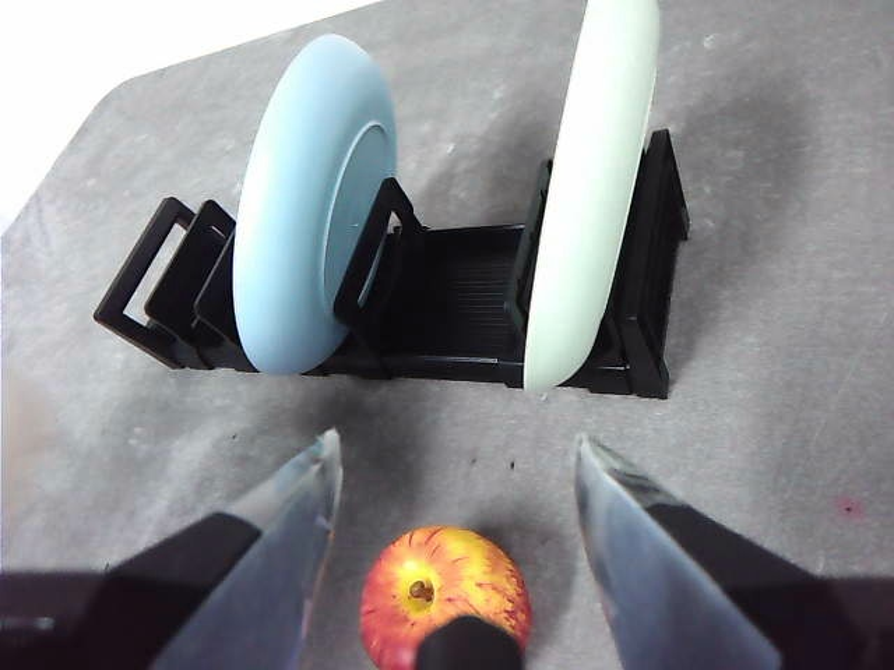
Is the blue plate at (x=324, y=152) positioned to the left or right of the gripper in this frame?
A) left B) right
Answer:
A)
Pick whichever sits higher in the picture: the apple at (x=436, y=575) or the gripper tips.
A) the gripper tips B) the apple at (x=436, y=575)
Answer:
A)
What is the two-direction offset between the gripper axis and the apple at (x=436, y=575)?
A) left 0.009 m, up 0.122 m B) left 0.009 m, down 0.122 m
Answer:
B)
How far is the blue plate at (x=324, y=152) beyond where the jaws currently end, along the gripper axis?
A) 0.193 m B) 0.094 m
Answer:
A)
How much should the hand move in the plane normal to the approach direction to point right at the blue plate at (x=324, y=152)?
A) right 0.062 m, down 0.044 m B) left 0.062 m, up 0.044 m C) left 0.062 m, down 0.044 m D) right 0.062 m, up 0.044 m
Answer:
B)
